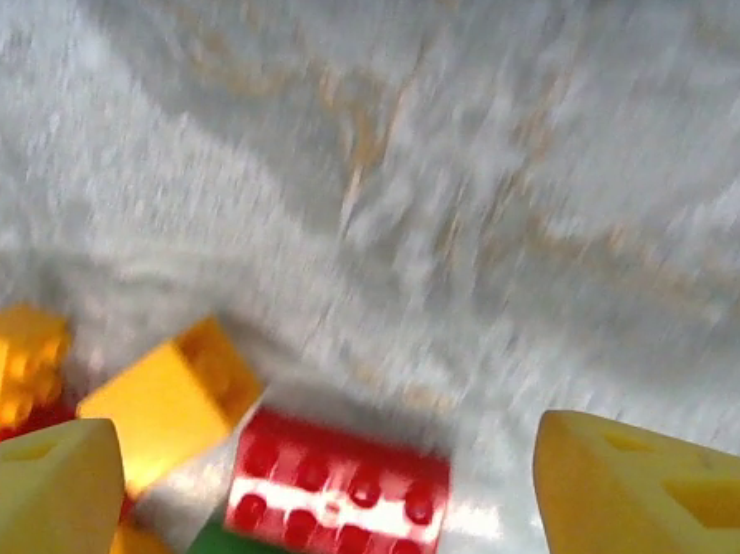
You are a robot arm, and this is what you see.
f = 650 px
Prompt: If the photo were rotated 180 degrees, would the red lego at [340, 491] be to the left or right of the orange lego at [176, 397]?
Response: left

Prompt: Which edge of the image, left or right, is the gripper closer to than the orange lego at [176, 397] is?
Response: right

